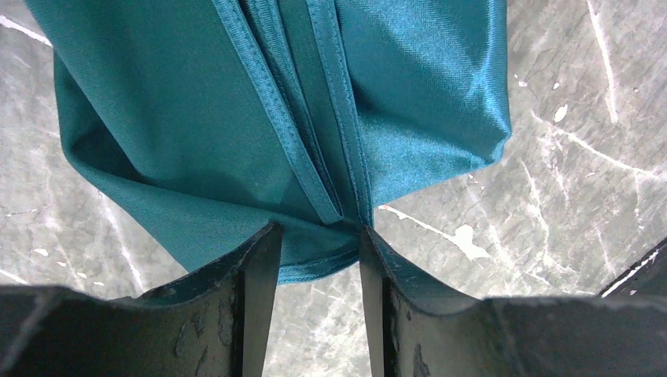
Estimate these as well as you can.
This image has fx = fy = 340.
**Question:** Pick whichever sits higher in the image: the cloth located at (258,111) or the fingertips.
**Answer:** The cloth located at (258,111)

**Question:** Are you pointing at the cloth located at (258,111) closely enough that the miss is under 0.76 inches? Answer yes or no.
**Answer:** No

